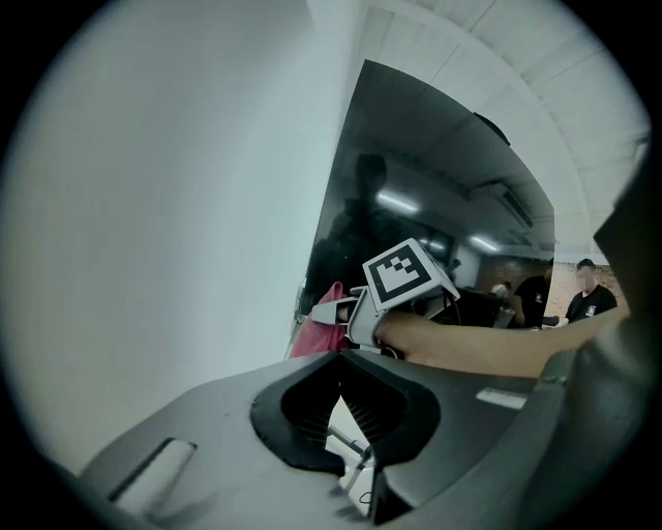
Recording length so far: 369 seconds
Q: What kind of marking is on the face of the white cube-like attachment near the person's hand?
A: A black-and-white square marker pattern
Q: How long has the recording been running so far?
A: The recording has been running for 369 seconds so far.
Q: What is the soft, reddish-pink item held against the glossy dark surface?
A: A cloth
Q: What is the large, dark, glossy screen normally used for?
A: It is normally used for displaying pictures or video.
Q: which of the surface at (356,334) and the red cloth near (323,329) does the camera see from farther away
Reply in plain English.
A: The red cloth near (323,329) is farther.
